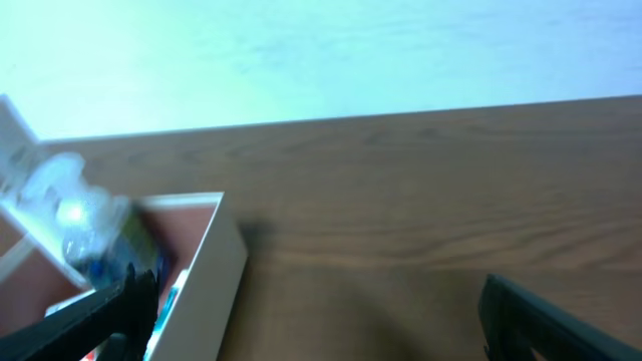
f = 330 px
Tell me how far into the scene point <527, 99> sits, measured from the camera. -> It's roughly 54.2 cm from the lens.
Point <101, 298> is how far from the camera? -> It's about 7.3 cm away.
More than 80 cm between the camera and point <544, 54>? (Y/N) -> N
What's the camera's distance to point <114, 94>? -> Close to 65.4 cm.
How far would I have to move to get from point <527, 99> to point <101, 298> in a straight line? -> ~63.7 cm
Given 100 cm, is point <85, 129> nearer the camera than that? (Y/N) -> Y
